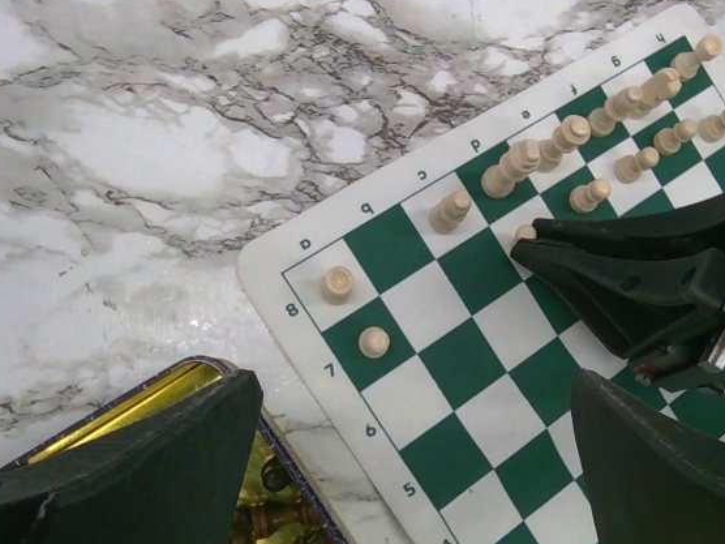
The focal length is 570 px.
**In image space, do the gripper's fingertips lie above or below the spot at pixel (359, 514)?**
The gripper's fingertips appear above the spot at pixel (359, 514) in the image.

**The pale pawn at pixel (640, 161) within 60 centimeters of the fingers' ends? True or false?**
True.

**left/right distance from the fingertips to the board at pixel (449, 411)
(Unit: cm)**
Approximately 1.2 centimeters to the right.

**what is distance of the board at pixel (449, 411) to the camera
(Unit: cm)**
The depth is 30.5 centimeters.

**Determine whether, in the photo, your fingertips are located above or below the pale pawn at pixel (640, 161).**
The fingertips appear below the pale pawn at pixel (640, 161) in the photo.

